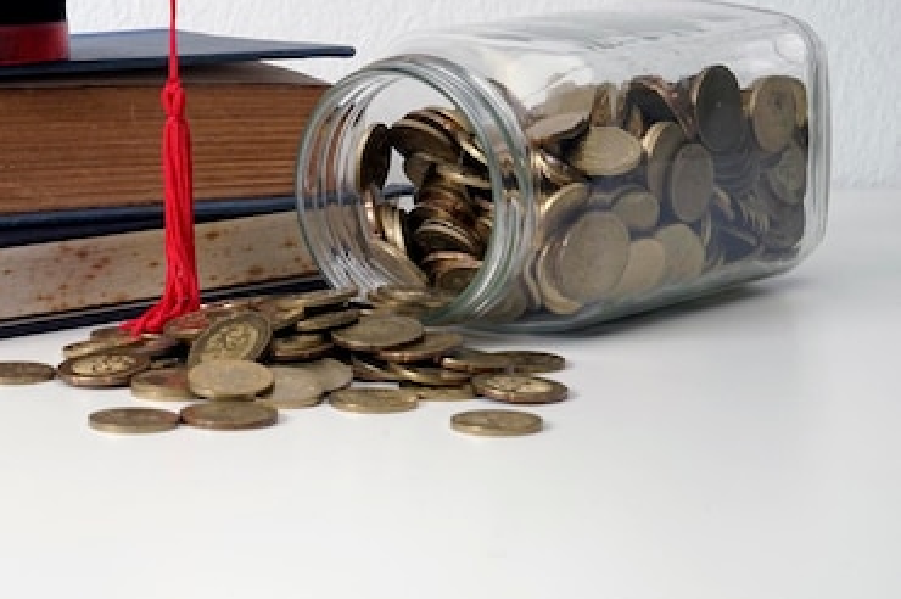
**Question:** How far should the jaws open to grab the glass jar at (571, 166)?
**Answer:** I'd say 0.078m.

